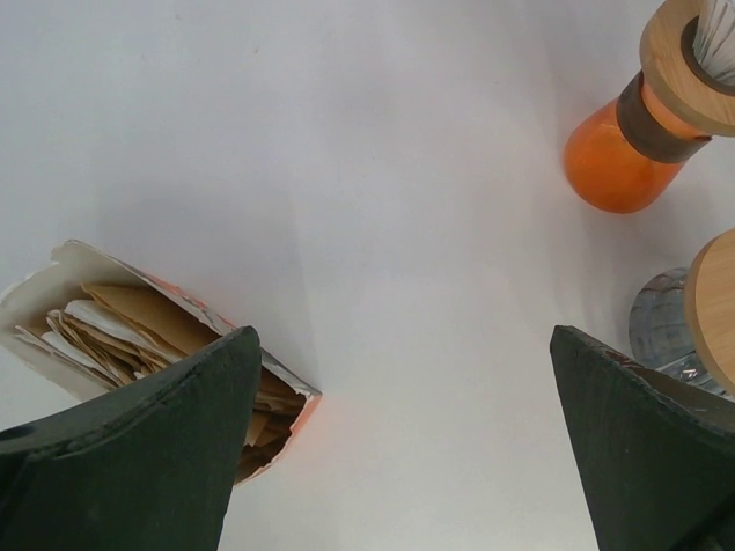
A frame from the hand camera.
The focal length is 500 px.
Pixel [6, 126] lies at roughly 40.6 centimetres from the camera.
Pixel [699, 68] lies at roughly 27.4 centimetres from the camera.
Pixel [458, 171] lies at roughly 40.9 centimetres from the camera.
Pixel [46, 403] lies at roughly 35.1 centimetres from the camera.
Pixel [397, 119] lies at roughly 42.0 centimetres from the camera.
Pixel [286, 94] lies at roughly 42.3 centimetres from the camera.
